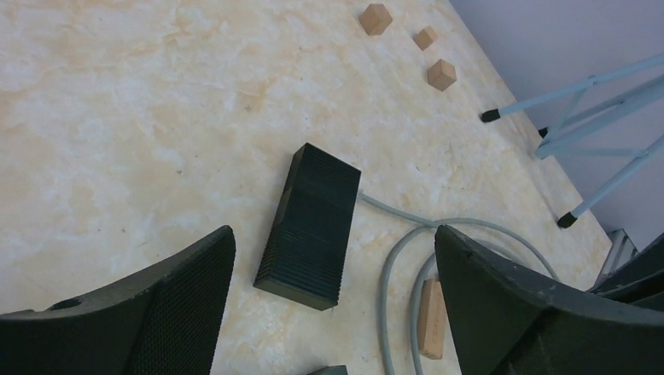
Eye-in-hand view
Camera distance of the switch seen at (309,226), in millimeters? 319 millimeters
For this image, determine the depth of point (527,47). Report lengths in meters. 0.729 meters
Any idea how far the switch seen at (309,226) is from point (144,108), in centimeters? 17.2 centimeters
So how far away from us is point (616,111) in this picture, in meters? 0.547 meters
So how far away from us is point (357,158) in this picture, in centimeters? 42.0 centimeters
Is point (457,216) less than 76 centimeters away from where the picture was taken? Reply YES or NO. YES
